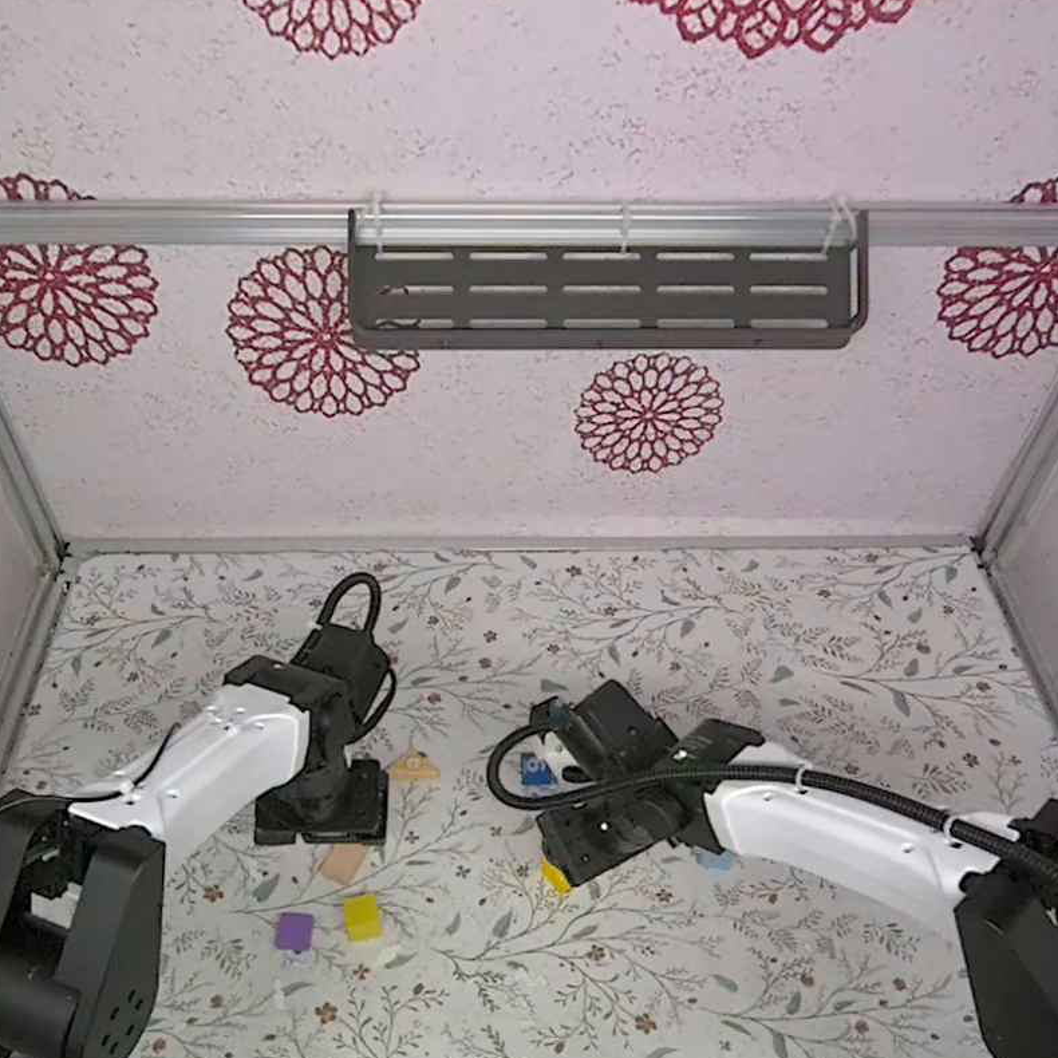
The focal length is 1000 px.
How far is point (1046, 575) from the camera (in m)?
1.21
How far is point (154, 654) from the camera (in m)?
1.13
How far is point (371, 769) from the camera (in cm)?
85.3
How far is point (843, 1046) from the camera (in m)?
0.86
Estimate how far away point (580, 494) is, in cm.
124.2
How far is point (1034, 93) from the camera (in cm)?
87.9
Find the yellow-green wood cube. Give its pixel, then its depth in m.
(364, 920), 0.911 m
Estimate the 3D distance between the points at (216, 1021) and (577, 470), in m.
0.73
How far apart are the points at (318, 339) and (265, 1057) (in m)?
0.71
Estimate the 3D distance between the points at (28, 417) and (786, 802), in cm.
94.7
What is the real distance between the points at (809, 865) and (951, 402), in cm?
75.8
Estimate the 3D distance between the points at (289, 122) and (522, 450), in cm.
44.0
